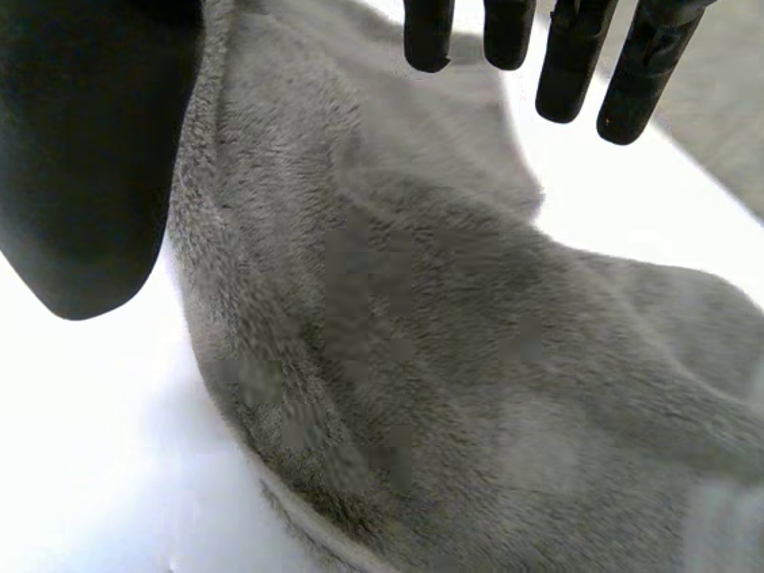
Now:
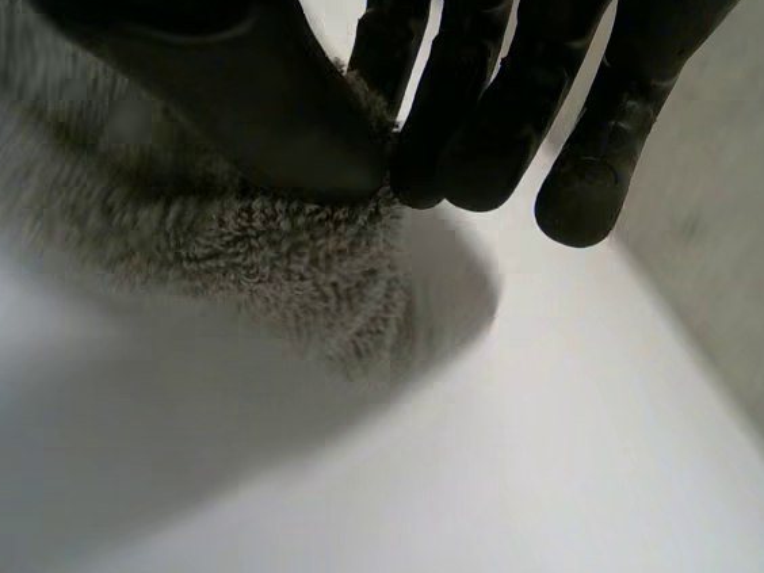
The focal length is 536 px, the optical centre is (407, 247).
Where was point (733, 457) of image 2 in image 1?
out of view
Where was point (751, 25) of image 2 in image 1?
out of view
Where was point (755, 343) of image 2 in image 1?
out of view
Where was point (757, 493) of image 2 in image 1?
out of view
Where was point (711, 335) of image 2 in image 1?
out of view
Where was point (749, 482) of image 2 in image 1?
out of view
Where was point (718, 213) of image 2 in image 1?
out of view
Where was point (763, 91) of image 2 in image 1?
out of view
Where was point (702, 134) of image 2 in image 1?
out of view
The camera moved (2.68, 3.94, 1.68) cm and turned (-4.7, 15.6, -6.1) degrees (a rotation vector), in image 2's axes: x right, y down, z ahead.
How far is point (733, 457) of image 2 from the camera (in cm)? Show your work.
Match in image 1: out of view, so can't triangulate
Depth ≈ 47.4 cm
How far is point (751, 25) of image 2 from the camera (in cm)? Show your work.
Match in image 1: out of view, so can't triangulate
Depth ≈ 51.5 cm
